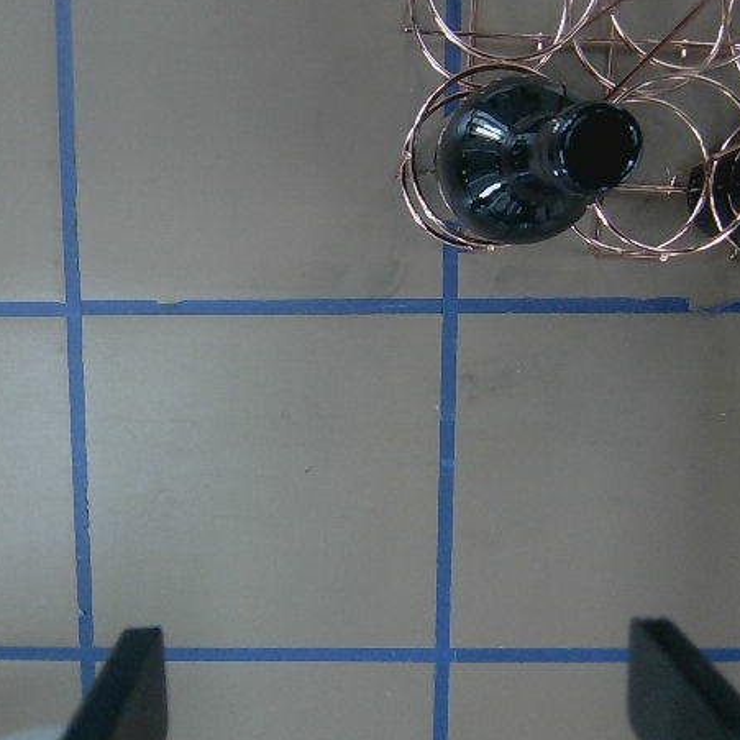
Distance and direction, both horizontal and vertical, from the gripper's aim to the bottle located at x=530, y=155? right 60 mm; up 123 mm
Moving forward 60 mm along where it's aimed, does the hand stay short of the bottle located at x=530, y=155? yes
